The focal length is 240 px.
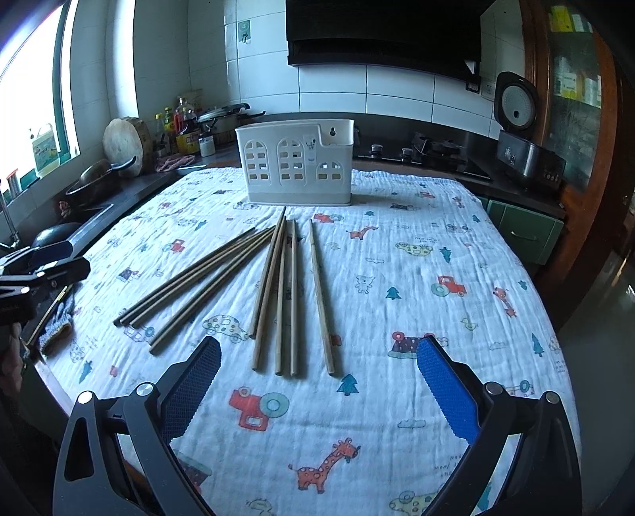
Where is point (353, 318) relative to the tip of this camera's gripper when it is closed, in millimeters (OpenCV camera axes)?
(33, 9, 94)

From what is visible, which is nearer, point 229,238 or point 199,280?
point 199,280

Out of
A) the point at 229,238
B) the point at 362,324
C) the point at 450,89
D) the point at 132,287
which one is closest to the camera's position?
the point at 362,324

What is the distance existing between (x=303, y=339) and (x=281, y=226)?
0.18 meters

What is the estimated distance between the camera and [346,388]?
170 mm

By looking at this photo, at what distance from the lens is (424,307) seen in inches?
9.01

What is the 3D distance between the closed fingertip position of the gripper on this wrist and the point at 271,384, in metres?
0.08

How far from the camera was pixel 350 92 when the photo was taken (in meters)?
0.93

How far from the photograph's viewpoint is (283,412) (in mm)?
156

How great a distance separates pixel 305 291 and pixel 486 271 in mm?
236

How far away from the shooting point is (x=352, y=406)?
0.16 m

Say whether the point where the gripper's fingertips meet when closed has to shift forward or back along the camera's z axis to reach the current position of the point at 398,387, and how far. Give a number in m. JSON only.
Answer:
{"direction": "forward", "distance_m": 0.038}

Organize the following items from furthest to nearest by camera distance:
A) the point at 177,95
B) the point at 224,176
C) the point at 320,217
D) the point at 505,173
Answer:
the point at 177,95
the point at 505,173
the point at 224,176
the point at 320,217

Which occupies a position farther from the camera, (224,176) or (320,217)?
(224,176)

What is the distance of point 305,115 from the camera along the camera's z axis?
3.405ft

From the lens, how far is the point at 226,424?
0.15m

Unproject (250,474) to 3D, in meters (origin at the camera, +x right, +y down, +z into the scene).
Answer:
(-0.045, 0.139, 0.118)

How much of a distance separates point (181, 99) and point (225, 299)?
1044 mm

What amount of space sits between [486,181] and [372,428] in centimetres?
83.9

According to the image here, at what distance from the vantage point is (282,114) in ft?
3.43

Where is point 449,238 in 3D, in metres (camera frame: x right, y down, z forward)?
(0.196, -0.047, 0.324)

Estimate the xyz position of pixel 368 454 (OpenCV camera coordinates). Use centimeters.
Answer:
(3.5, 12.5, 12.9)

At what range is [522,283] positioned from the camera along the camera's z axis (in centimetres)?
24.3

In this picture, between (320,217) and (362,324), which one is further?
(320,217)

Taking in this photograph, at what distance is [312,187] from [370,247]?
0.15 meters

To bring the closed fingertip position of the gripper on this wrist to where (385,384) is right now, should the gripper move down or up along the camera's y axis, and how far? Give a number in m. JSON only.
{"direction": "down", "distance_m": 0.052}

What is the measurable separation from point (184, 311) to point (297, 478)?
0.19m
